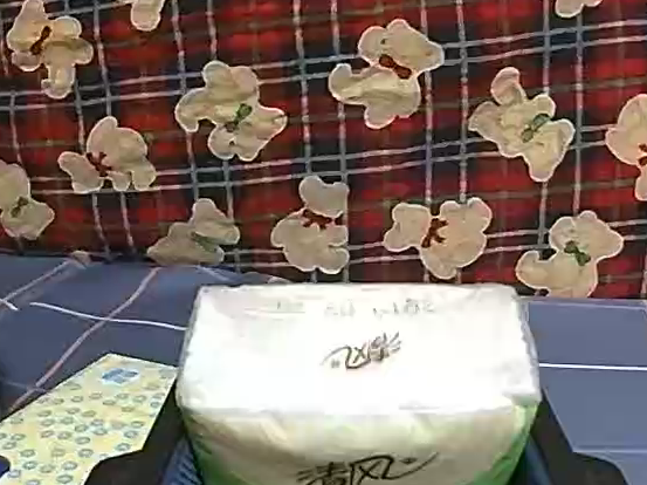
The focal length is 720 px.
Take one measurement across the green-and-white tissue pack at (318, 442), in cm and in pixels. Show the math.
Physical size ≈ 4.6 cm
Edge pixels: (192, 442), (523, 442)
Size in pixels = 523 - 192 = 331 px
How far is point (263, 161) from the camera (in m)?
0.498
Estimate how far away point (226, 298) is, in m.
0.104
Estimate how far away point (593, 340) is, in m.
0.430
